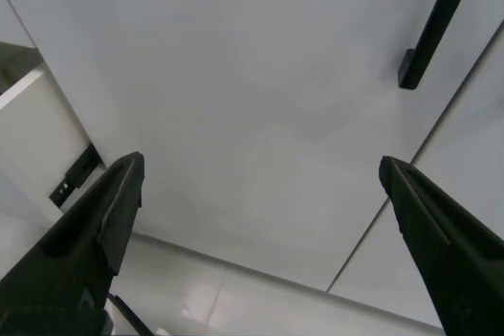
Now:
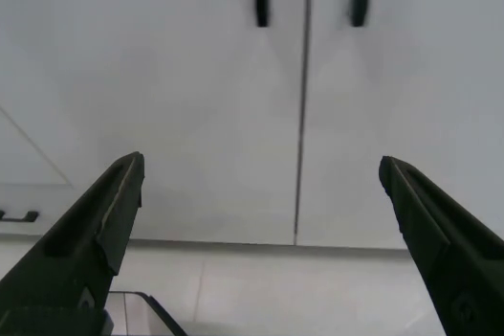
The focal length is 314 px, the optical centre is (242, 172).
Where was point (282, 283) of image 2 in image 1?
[299, 322]
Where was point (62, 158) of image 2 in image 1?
[121, 150]
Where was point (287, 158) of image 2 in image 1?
[360, 215]
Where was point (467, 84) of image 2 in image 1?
out of view
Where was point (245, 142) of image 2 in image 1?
[322, 188]
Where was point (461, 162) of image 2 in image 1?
out of view
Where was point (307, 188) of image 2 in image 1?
[367, 246]
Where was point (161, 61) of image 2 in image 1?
[268, 93]
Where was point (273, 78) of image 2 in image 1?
[383, 139]
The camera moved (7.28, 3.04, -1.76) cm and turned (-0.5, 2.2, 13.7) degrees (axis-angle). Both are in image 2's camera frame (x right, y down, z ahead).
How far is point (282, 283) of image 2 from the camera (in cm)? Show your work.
Same point in image 1: (299, 322)
Lens distortion: small
With the camera's turn undone = (299, 322) rotated by (0.5, -2.2, -13.7) degrees = (320, 301)
Shift in x = 320 - 282 = 38 px
Pixels from centre = 320 - 242 = 78 px
Depth = (focal length × move right - pixels from centre × move ahead) / shift = (314 × 7.28 - 78 × (-1.76)) / 38 = (2285.92 - (-137.28)) / 38 = 2423.2 / 38 = 63.8 cm
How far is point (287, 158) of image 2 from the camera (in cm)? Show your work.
Same point in image 1: (360, 215)
Lens distortion: small
With the camera's turn undone = (360, 215) rotated by (0.5, -2.2, -13.7) degrees = (353, 184)
Shift in x = 353 - 287 = 66 px
Pixels from centre = 353 - 242 = 111 px
Depth = (focal length × move right - pixels from centre × move ahead) / shift = (314 × 7.28 - 111 × (-1.76)) / 66 = (2285.92 - (-195.36)) / 66 = 2481.28 / 66 = 37.6 cm
